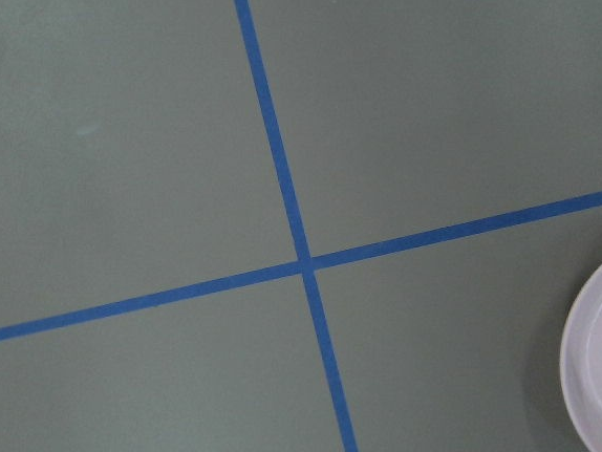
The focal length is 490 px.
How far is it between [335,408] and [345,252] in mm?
124

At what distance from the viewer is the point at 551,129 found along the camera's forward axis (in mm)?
361

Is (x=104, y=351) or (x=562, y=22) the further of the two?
(x=104, y=351)

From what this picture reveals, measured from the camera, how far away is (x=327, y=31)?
37.4cm

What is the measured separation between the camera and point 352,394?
380 millimetres

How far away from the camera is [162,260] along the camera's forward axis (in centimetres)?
39.1

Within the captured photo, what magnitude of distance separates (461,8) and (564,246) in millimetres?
192

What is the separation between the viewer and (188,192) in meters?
0.39

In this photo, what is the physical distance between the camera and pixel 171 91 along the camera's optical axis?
0.39 m

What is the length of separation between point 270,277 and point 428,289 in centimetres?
12.3

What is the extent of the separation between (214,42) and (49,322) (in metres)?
0.27

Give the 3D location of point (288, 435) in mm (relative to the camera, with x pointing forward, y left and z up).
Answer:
(385, 10, -168)

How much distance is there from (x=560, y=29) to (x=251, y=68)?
0.23 meters

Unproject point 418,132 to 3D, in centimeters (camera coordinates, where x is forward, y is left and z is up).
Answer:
(37.0, -8.9, 7.0)

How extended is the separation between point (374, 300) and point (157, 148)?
0.687 ft

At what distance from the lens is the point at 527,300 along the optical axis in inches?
14.40

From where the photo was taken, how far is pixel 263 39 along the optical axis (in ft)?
1.24

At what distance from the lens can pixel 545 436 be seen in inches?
14.44

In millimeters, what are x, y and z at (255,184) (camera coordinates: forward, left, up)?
(382, 36, 33)

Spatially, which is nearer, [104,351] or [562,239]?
[562,239]
